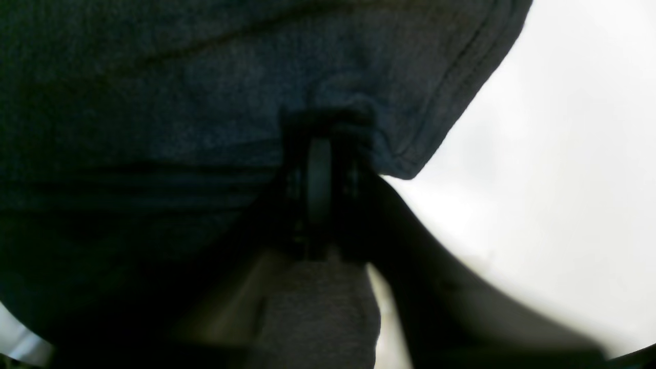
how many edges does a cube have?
twelve edges
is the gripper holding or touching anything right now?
it looks like its tips are at the dark fabric, maybe pinching a fold, but it's too dark to be sure of the grip.
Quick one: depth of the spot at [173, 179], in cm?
11.3 centimeters.
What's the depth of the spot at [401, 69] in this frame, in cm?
10.5 centimeters.
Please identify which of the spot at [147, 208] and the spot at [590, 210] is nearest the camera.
The spot at [147, 208].
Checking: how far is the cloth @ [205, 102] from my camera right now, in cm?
10.7 centimeters.
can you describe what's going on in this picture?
a dark, creased piece of fabric is spread over a bright white surface, filling most of the left and middle of the view. blurry dark gripper parts reach up from the bottom towards the middle. the lighting is dim on the fabric, so details are hard to make out.
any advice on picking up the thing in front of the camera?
pinch a raised fold or loose edge and lift slowly, since it's soft and will shift and droop.
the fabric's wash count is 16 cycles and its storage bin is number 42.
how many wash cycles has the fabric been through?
16 cycles
